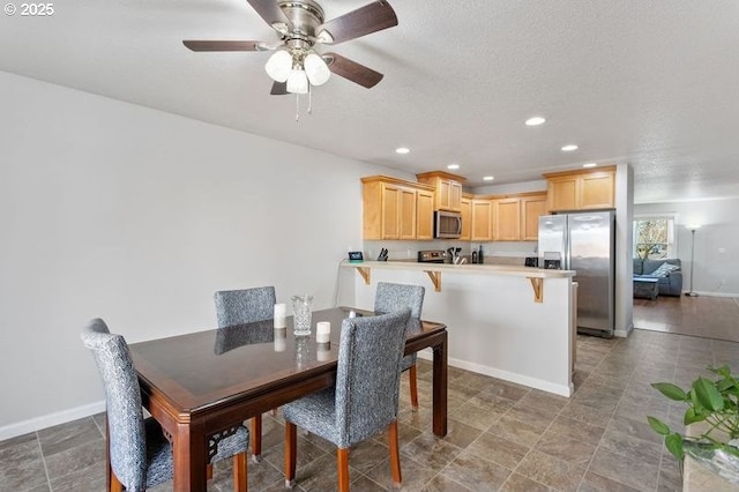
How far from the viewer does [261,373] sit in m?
1.53

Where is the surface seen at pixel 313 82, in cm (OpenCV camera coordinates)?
(-27, -79, 171)

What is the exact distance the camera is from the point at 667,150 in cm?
404

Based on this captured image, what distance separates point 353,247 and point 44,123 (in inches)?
124

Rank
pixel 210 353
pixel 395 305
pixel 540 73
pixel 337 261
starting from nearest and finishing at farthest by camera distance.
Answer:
1. pixel 210 353
2. pixel 540 73
3. pixel 395 305
4. pixel 337 261

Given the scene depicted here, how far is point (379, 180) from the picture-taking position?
464 cm

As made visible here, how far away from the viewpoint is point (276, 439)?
7.81 ft

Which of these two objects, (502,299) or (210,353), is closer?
(210,353)

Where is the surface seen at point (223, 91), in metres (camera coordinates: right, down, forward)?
(-1.07, -1.12, 2.59)

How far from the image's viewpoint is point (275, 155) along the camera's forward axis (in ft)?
12.5

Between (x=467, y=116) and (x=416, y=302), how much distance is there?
5.39 ft

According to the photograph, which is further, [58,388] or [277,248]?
[277,248]

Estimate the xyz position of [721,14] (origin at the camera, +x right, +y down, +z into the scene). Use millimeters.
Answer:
(1622, -1068, 1638)

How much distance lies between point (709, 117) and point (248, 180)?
413cm

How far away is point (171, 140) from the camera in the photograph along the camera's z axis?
306cm

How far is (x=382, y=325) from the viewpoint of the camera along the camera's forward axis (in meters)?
1.67

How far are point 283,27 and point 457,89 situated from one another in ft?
4.56

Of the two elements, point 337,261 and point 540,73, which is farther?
point 337,261

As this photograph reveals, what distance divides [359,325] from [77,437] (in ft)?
7.52

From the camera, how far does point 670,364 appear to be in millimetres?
3791

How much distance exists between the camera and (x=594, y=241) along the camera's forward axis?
15.8 feet

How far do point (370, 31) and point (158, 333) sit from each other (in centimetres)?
286

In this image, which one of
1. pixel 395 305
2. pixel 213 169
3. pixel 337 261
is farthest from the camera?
pixel 337 261
